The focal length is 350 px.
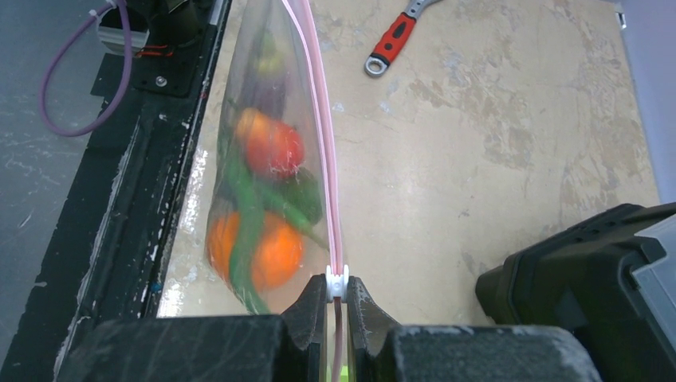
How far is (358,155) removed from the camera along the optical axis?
482 mm

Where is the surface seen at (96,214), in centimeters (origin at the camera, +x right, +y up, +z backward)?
(-28.7, -2.2, -39.6)

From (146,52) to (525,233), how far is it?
1.909 ft

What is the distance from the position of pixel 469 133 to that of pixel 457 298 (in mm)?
246

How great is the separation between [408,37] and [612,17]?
1.452ft

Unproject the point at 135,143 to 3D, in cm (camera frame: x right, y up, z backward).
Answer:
(-26.2, 6.5, -43.2)

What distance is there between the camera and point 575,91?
58.7 centimetres

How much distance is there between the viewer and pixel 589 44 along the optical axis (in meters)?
0.630

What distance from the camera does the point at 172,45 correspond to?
471mm

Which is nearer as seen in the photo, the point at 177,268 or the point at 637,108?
the point at 177,268

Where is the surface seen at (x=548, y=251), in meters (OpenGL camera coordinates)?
(0.207, -0.057, -0.347)

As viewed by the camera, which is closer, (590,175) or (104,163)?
(104,163)

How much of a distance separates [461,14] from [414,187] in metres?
0.344

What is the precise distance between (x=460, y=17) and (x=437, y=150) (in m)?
0.269

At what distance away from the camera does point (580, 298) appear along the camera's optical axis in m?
0.282

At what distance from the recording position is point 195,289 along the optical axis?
39.6 cm

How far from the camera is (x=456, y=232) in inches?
18.47

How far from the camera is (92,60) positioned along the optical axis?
1.489ft

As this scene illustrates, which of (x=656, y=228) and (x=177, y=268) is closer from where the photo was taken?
(x=656, y=228)

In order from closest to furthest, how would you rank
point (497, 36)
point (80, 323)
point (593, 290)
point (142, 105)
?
point (593, 290), point (80, 323), point (142, 105), point (497, 36)

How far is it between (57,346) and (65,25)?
411 mm

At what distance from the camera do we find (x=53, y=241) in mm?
380

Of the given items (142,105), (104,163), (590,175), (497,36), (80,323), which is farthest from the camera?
(497,36)
